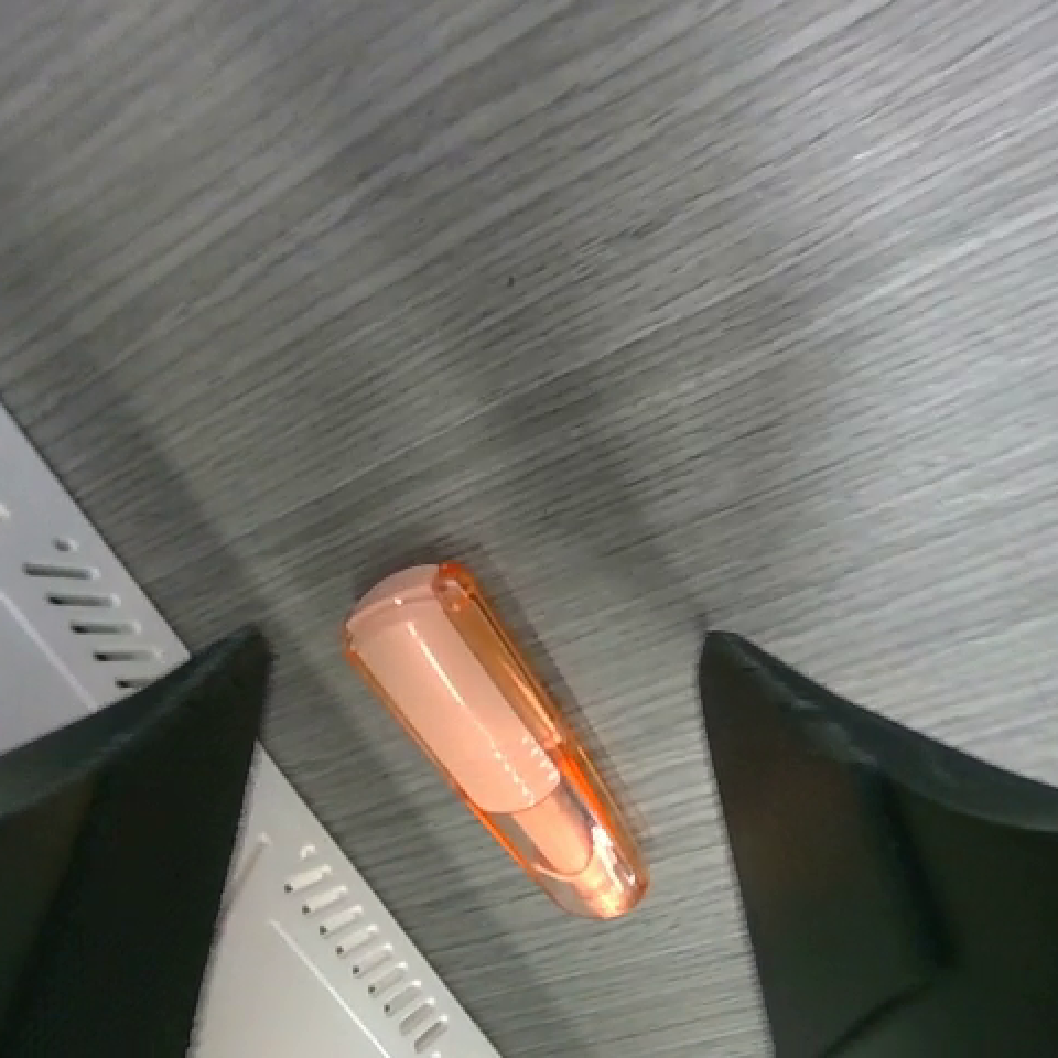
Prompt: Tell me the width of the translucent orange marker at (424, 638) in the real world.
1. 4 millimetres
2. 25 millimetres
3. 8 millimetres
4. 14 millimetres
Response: 2. 25 millimetres

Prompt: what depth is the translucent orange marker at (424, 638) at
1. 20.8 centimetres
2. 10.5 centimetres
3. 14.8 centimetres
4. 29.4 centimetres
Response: 3. 14.8 centimetres

